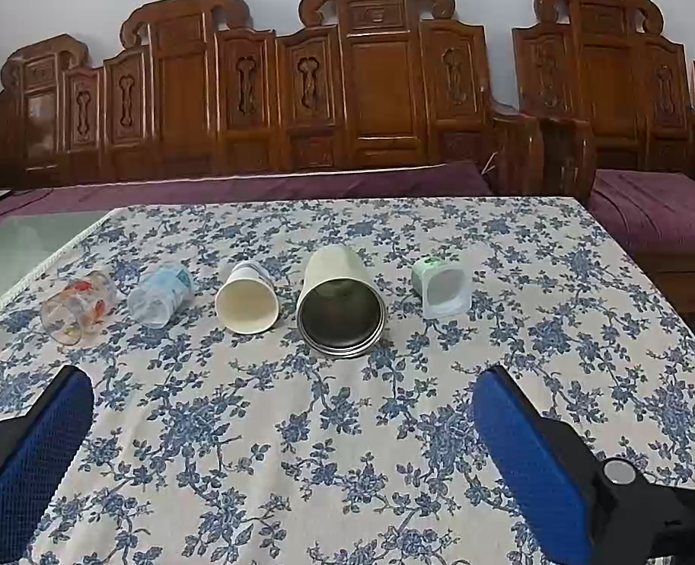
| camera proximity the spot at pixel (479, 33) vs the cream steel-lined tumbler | The cream steel-lined tumbler |
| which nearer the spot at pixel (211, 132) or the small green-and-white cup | The small green-and-white cup |
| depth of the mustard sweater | Mustard sweater not visible |
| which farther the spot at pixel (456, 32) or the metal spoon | No metal spoon visible |
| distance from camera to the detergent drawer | Not found |
